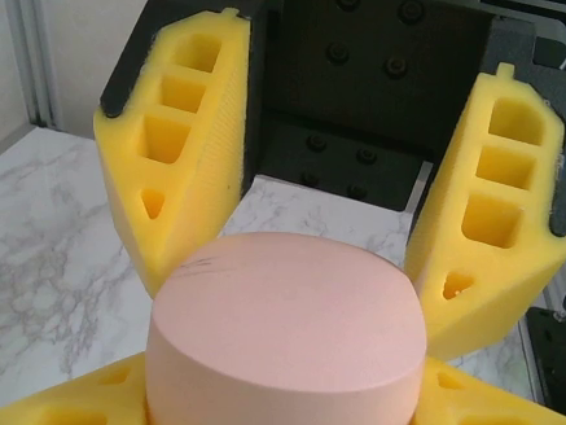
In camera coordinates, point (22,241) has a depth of 57.6 cm.
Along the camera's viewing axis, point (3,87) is 74.2 cm out.
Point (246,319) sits 6.9 cm from the camera.
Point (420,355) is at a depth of 6.7 cm.
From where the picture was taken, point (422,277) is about 9.0 cm away.
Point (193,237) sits 11.0 cm from the camera.
